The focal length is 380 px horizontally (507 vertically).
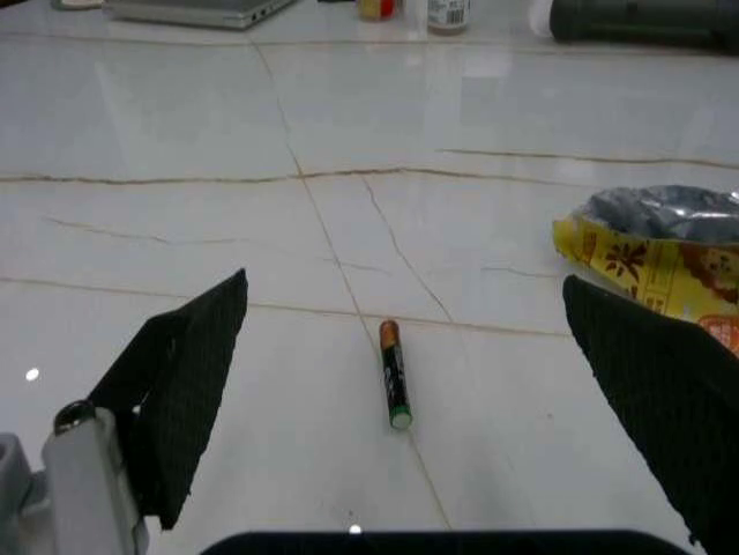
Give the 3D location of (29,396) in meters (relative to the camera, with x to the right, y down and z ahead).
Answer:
(-0.172, 0.046, 0.189)

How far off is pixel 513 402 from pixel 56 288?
278 millimetres

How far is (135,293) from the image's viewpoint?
23.0 cm

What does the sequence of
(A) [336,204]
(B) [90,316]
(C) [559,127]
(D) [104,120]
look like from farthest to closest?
(D) [104,120], (C) [559,127], (A) [336,204], (B) [90,316]

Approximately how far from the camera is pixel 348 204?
0.896ft

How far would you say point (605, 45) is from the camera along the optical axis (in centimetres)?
43.6

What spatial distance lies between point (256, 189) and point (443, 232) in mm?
148

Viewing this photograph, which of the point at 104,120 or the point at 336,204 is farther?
the point at 104,120

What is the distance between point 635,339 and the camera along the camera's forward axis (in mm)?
89

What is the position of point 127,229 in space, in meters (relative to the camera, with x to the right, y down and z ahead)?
(-0.174, -0.027, 0.272)

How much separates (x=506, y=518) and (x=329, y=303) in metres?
0.120

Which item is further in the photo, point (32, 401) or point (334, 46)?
point (334, 46)

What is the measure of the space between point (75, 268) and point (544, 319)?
0.295 metres

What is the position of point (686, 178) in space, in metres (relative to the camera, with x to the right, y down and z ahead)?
(0.234, -0.054, 0.266)

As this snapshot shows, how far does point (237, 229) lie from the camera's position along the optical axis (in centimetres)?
26.3

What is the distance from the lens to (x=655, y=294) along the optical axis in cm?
18.6

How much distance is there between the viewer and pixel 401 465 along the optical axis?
0.156 metres

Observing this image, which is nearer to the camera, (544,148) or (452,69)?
(544,148)

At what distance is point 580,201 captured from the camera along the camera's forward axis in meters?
0.258

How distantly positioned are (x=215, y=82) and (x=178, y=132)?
100 mm

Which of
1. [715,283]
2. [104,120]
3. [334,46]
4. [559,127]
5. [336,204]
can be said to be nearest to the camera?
[715,283]

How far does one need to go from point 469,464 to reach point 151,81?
490 millimetres

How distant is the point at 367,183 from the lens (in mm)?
289
